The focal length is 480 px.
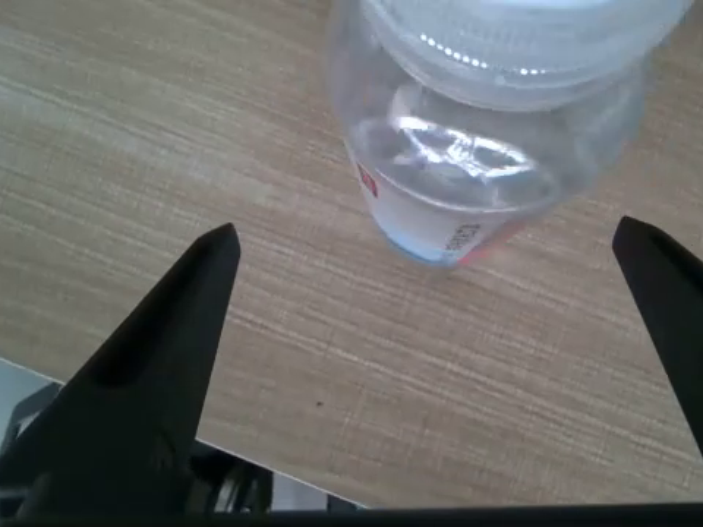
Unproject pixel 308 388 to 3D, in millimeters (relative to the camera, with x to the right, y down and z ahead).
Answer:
(-21, 62, 238)

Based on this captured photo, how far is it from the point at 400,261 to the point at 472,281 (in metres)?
0.037

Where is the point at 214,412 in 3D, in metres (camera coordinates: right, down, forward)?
(-0.067, 0.073, 0.241)

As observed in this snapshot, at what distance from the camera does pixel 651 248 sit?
0.096m

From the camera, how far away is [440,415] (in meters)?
0.231

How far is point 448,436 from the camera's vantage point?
0.752ft

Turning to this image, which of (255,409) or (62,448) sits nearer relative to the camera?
(62,448)

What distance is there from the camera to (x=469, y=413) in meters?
0.229

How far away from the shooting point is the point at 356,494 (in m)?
0.231

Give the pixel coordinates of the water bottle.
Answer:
(494, 131)

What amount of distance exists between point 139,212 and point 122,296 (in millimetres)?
44

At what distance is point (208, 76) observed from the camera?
0.257 meters

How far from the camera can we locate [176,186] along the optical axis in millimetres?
253

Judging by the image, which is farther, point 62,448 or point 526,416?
point 526,416

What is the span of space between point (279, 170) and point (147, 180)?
0.069m

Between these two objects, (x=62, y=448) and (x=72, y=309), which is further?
(x=72, y=309)

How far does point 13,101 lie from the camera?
26.7 cm
